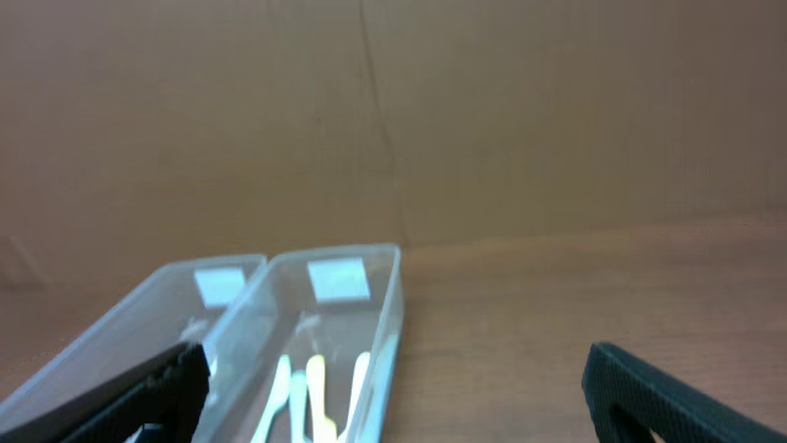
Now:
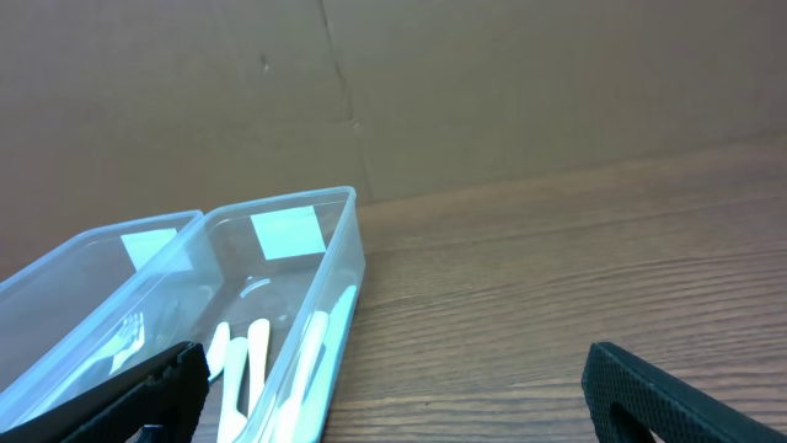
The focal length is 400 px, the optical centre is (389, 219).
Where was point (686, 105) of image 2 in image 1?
[700, 178]
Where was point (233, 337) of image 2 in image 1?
[293, 370]
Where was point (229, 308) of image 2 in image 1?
[287, 342]
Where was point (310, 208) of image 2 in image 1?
[359, 259]
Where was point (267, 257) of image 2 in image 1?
[318, 298]
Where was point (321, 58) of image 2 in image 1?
[371, 123]
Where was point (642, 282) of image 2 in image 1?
[645, 352]
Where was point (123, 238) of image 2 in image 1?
[197, 273]
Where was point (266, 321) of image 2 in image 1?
[321, 358]
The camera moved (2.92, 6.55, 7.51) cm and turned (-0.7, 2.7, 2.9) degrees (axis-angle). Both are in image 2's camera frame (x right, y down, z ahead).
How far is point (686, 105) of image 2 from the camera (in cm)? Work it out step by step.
Match in image 1: (700, 178)
Lens distortion: small
Corrected for the turn = (700, 178) rotated by (0.7, -2.7, -2.9) degrees = (669, 160)
Disparity in y = 160 - 105 = 55 px
Pixels from centre = 160 - 219 = -59 px
Depth = (focal length * move down - pixels from centre * move ahead) / disparity = (400 * 6.55 - (-59) * 7.51) / 55 = (2620 - (-443.09)) / 55 = 3063.09 / 55 = 55.7 cm
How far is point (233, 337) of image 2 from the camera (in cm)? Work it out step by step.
Match in image 1: (293, 370)
Lens distortion: small
Corrected for the turn = (293, 370) rotated by (0.7, -2.7, -2.9) degrees = (281, 371)
Disparity in x = 281 - 233 = 48 px
Pixels from centre = 281 - 389 = -108 px
Depth = (focal length * move right - pixels from centre * move ahead) / disparity = (400 * 2.92 - (-108) * 7.51) / 48 = (1168 - (-811.08)) / 48 = 1979.08 / 48 = 41.2 cm
